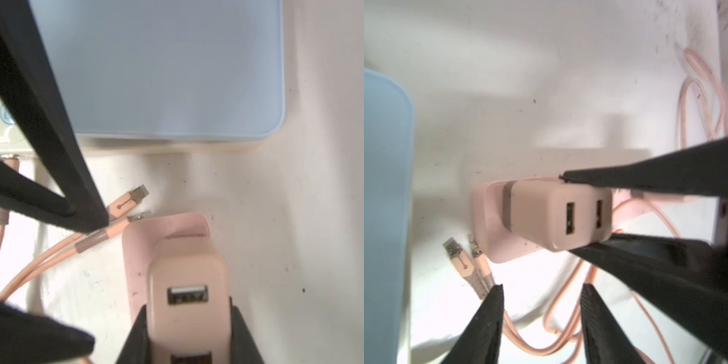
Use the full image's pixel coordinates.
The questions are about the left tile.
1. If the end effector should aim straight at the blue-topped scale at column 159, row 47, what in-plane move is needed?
Left: 1.6 cm, then up: 8.7 cm.
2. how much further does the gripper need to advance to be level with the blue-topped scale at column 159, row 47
Approx. 6.9 cm.
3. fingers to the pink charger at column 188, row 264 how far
Approx. 3.3 cm.
